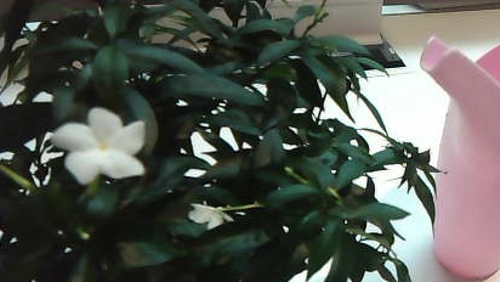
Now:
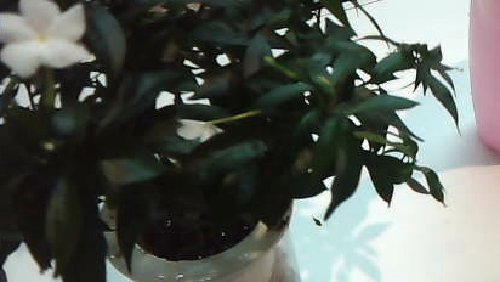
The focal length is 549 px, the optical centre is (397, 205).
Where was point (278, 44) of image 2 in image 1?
[289, 139]
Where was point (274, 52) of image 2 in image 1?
[285, 147]
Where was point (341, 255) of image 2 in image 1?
out of view
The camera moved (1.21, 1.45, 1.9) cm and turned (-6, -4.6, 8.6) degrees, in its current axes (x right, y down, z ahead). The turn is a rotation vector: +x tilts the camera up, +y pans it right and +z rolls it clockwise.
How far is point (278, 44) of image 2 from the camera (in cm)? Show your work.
In image 1: (289, 139)
Lens distortion: small
Without the rotation = (289, 139) rotated by (6, 4.6, -8.6) degrees = (320, 95)
Shift in y = 95 - 44 = 51 px
Pixels from centre = 95 - 205 = -110 px
Depth = (focal length × move down - pixels from centre × move ahead) / shift = (549 × 1.45 - (-110) × 1.9) / 51 = (796.05 - (-209)) / 51 = 1005.05 / 51 = 19.7 cm
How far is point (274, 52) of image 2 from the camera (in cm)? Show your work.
In image 1: (285, 147)
Lens distortion: small
Without the rotation = (285, 147) rotated by (6, 4.6, -8.6) degrees = (317, 104)
Shift in y = 104 - 52 = 52 px
Pixels from centre = 104 - 205 = -101 px
Depth = (focal length × move down - pixels from centre × move ahead) / shift = (549 × 1.45 - (-101) × 1.9) / 52 = (796.05 - (-191.9)) / 52 = 987.95 / 52 = 19.0 cm
